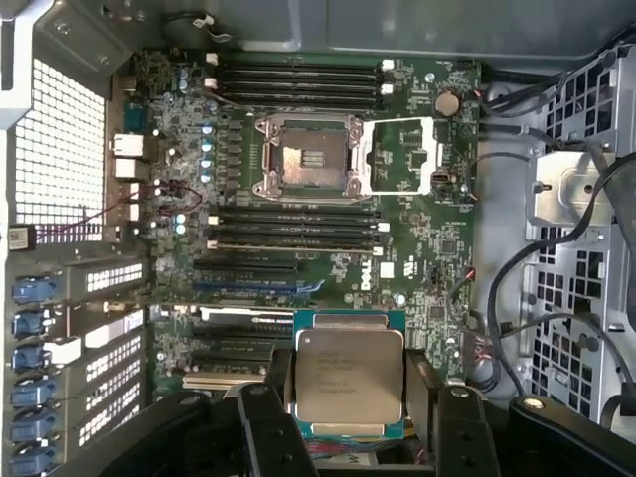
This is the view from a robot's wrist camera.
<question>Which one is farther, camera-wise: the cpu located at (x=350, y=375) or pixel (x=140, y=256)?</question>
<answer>That would be pixel (x=140, y=256).</answer>
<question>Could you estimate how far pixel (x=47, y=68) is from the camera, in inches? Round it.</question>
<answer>The camera is 10 inches from pixel (x=47, y=68).</answer>
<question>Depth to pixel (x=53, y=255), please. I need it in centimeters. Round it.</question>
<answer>Estimated at 25 centimeters.</answer>
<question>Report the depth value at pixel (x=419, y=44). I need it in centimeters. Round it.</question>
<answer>Looks like 32 centimeters.</answer>
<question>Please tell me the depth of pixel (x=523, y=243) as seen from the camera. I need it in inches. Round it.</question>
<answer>Roughly 14 inches from the viewpoint.</answer>
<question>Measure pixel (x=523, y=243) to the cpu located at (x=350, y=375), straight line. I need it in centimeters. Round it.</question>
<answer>Best guess: 28 centimeters.</answer>
